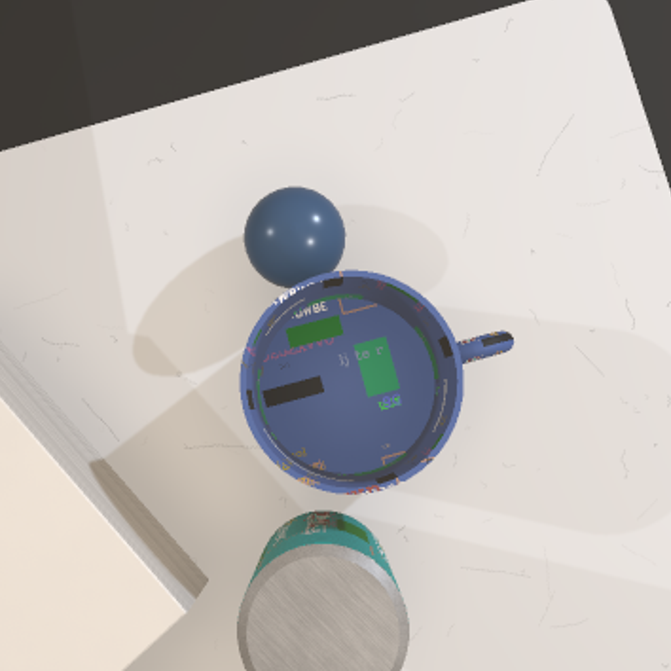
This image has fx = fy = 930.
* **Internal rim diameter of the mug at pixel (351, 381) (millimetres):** 89
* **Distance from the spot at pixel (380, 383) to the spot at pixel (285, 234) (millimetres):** 93
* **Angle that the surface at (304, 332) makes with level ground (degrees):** 0
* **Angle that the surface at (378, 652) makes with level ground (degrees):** 0
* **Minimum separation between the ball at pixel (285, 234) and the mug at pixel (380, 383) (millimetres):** 5
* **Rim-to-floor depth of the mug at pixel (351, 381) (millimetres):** 79
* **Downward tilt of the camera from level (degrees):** 86
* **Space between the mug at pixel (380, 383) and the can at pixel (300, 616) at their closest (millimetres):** 17
